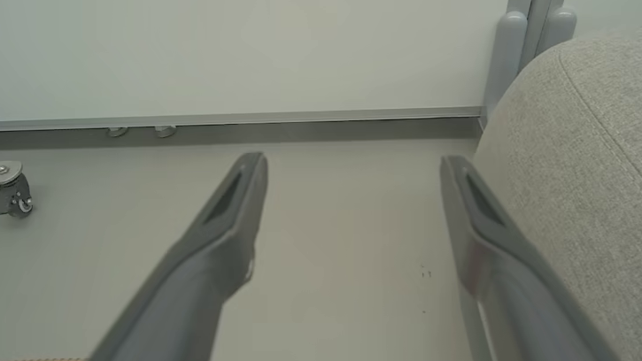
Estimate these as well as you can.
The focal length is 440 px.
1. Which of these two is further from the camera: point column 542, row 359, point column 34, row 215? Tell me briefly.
Point column 34, row 215 is farther.
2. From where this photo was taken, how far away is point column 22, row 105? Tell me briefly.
Depth: 764 mm.
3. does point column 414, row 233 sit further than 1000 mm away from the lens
No
